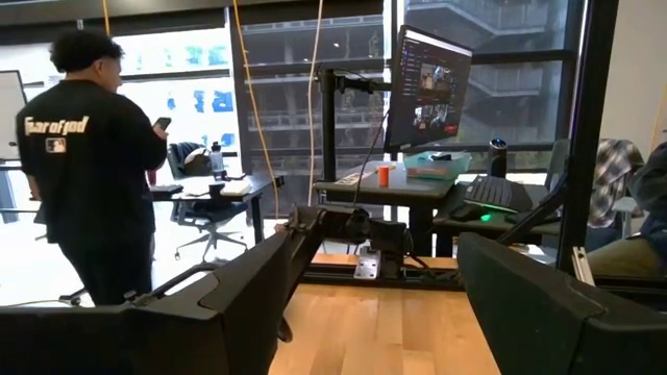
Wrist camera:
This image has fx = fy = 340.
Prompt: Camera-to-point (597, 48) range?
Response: approx. 0.57 m

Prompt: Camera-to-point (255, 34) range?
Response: approx. 3.40 m

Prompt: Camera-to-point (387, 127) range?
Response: approx. 1.01 m

